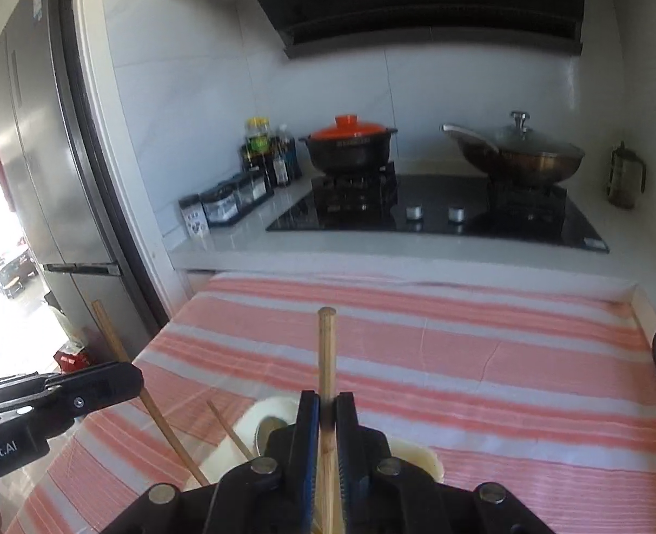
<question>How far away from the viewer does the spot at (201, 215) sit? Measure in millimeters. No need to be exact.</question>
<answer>784 mm</answer>
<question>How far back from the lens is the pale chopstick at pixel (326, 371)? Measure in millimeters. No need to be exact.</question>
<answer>123 mm</answer>
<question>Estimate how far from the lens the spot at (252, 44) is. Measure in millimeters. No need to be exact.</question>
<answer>971 mm</answer>
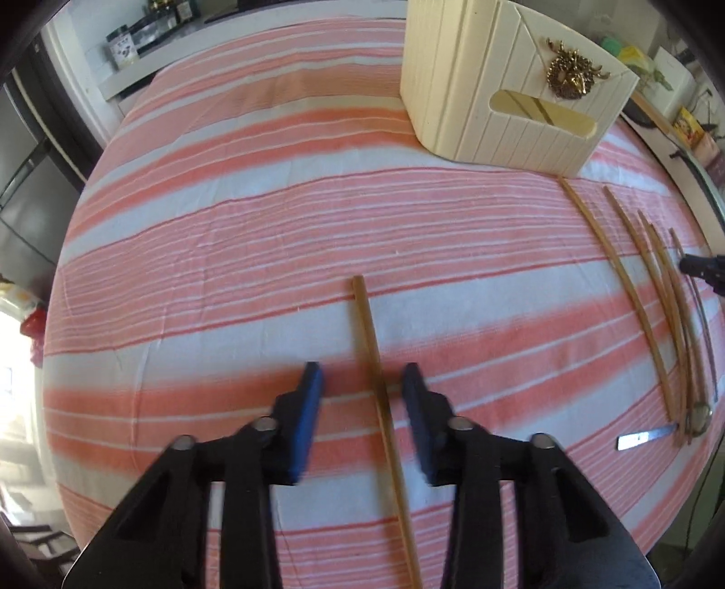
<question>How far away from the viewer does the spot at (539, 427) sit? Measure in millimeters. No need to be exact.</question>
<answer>110 mm</answer>
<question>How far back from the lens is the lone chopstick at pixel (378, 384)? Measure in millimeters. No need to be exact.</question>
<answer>121 mm</answer>
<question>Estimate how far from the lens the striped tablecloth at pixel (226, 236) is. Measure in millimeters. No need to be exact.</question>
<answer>147 mm</answer>
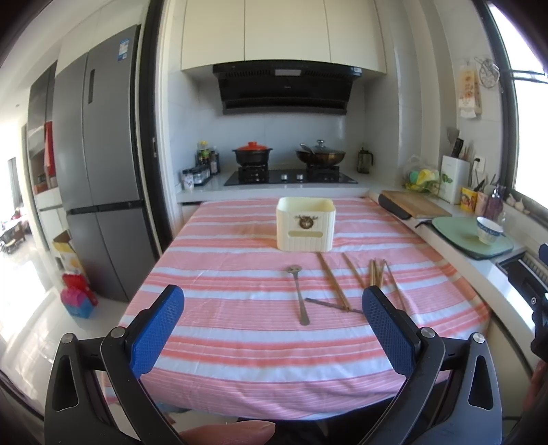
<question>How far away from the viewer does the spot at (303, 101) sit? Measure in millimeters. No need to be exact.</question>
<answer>1244 mm</answer>
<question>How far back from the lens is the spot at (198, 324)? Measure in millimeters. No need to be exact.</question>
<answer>356 mm</answer>
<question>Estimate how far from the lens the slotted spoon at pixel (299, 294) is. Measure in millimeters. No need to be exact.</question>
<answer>435 mm</answer>
